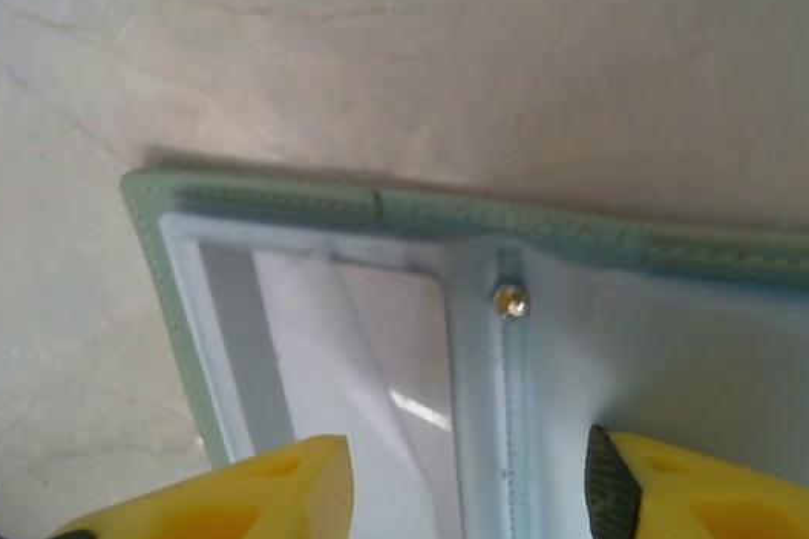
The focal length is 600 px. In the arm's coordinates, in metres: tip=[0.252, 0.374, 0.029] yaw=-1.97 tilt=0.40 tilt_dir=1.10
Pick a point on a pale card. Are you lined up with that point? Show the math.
Pale card: pixel (363, 359)
Where the gripper would land: (494, 422)
Gap right in the picture ≈ -0.024 m
Gap up in the picture ≈ 0.007 m
Picture right, in the arm's axes = (cos(yaw), sin(yaw)) = (cos(-1.97), sin(-1.97)) = (-0.389, -0.921)
Picture up, in the arm's axes = (-sin(yaw), cos(yaw)) = (0.921, -0.389)
Move = gap right × picture right + gap up × picture up = -0.024 × (-0.389, -0.921) + 0.007 × (0.921, -0.389) = (0.016, 0.019) m
Goal = tip + move = (0.252, 0.374) + (0.016, 0.019) = (0.268, 0.393) m
Distance to move = √(0.016² + 0.019²) = 0.025 m
Lined up (within 0.02 m)? 0.025 ≥ 0.02, so no
